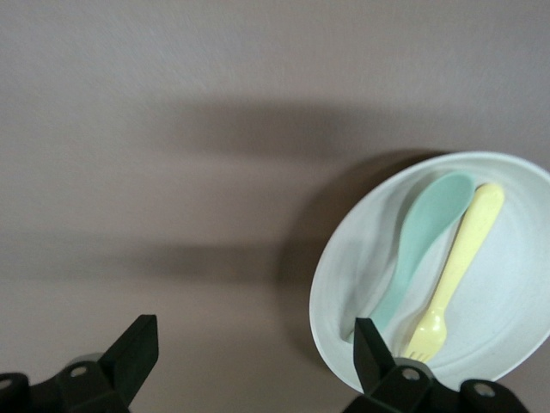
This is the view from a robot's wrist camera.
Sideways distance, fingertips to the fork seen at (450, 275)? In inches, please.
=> 5.5 to the right
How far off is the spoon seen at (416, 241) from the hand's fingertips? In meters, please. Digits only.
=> 0.132
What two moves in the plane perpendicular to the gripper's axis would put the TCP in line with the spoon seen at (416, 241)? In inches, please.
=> 4.2 to the right; 1.4 up
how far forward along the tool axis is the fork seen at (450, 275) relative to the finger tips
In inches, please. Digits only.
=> 3.4
